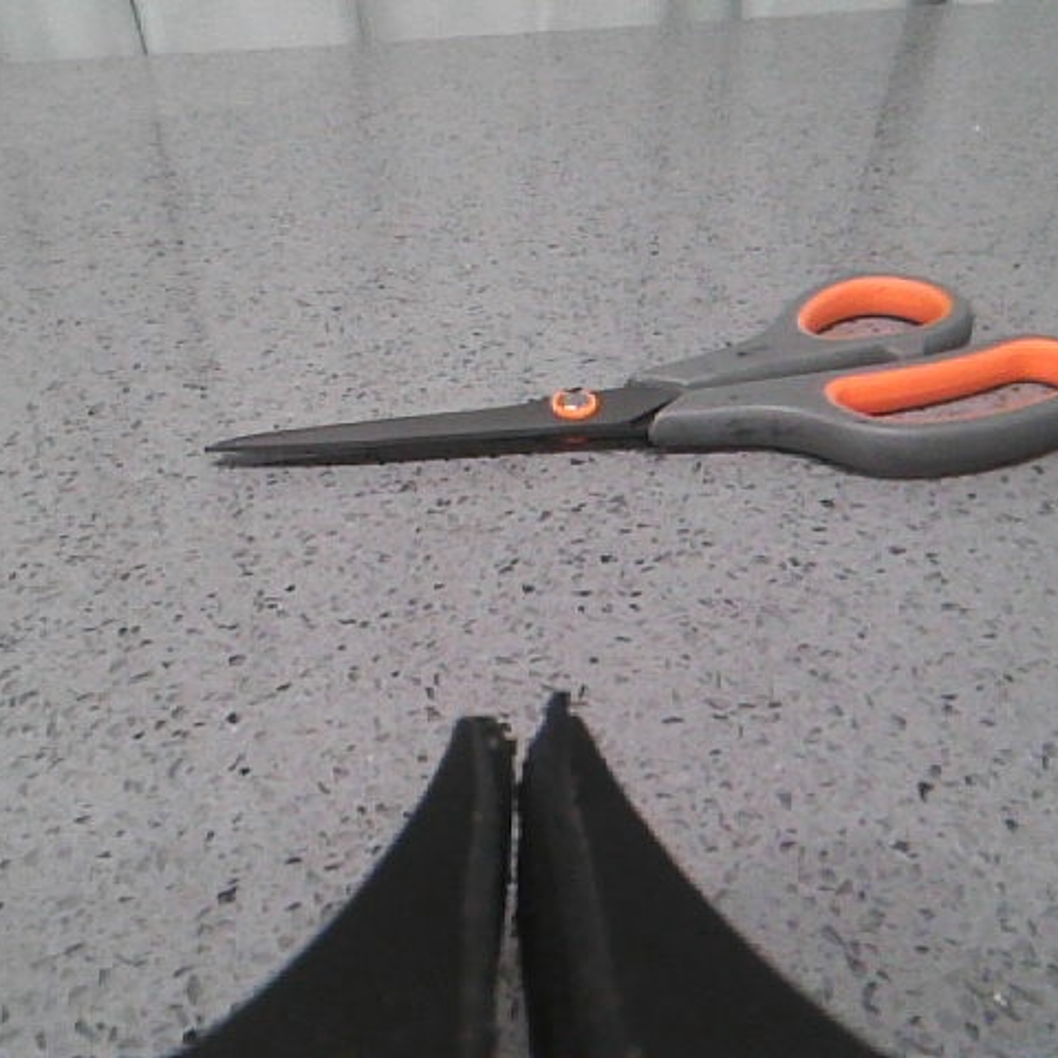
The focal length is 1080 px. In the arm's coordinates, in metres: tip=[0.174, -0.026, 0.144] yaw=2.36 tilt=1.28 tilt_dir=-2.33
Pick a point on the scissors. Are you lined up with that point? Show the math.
Scissors: pixel (695, 404)
Where the gripper would land if it went straight down: (523, 998)
Gap right in the image: about 0.040 m
Gap up in the image: about 0.134 m
Image right, in the arm's axes = (cos(yaw), sin(yaw)) = (cos(2.36), sin(2.36)) = (-0.710, 0.704)
Image up, in the arm's axes = (-sin(yaw), cos(yaw)) = (-0.704, -0.710)
Move = gap right * image right + gap up * image up = 0.040 * (-0.710, 0.704) + 0.134 * (-0.704, -0.710) = (-0.123, -0.067) m
Target = tip + move = (0.174, -0.026) + (-0.123, -0.067) = (0.051, -0.093) m
Length of the move = sqrt((-0.123)^2 + (-0.067)^2) = 0.140 m
Lined up (within 0.02 m)? 0.140 >= 0.02, so no
